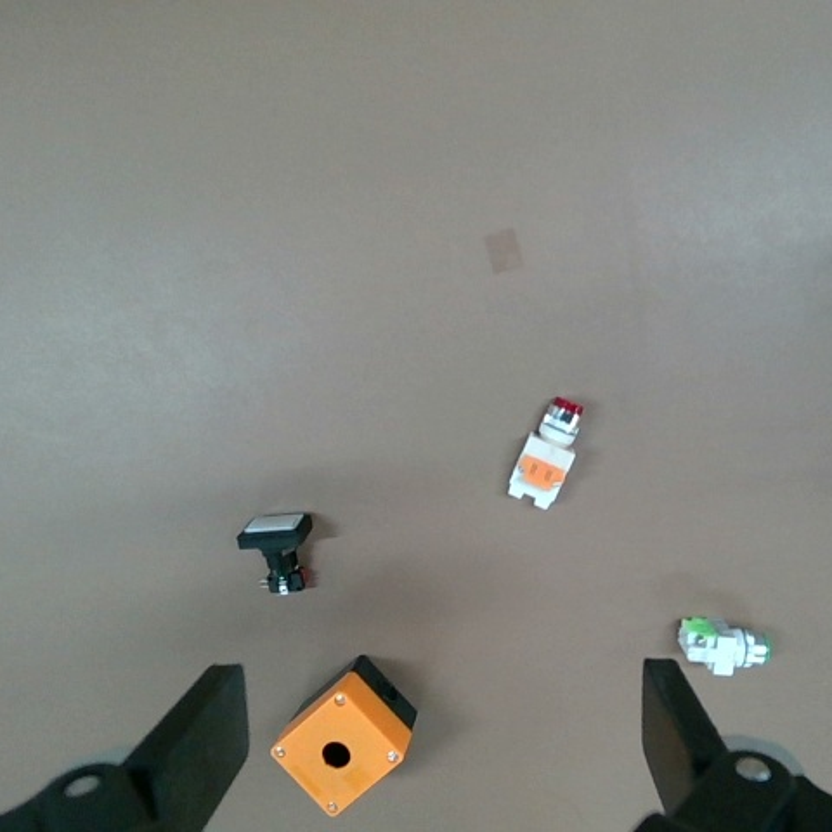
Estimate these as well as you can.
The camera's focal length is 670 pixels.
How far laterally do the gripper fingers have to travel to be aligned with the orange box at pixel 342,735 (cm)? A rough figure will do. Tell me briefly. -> Probably 10 centimeters left.
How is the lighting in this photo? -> The lighting is soft and a little dim, with faint shadows beside the objects.
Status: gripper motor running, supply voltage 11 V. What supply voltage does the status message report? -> The status message reports a supply voltage of 11 V.
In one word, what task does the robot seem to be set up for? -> Assembly
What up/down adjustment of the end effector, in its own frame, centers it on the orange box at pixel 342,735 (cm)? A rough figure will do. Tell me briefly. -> 20 centimeters down.
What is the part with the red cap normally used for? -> It looks like a push button, which is normally pressed to control a machine or circuit.
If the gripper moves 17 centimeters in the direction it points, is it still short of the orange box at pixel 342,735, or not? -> yes
